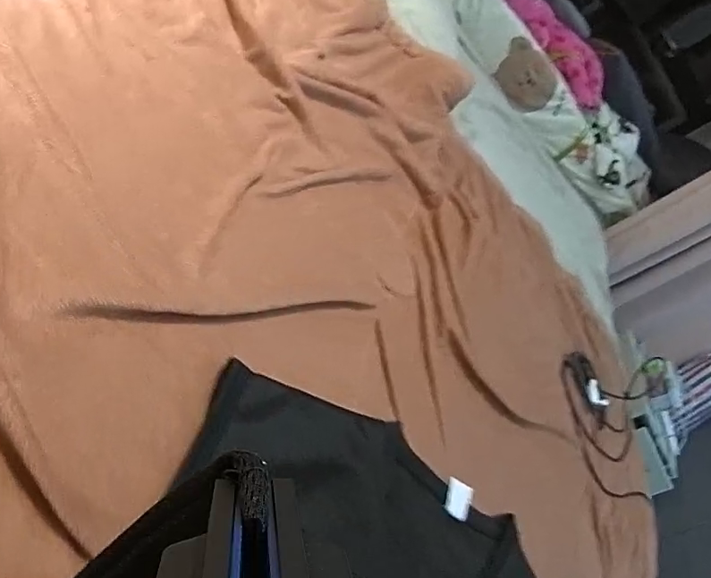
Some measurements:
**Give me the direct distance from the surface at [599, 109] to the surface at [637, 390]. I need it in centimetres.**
It comes to 82.9 centimetres.

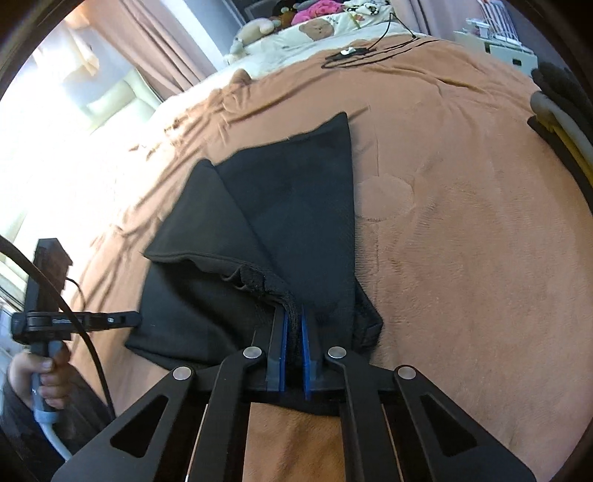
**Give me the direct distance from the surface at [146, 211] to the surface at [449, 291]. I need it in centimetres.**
It comes to 58.7 centimetres.

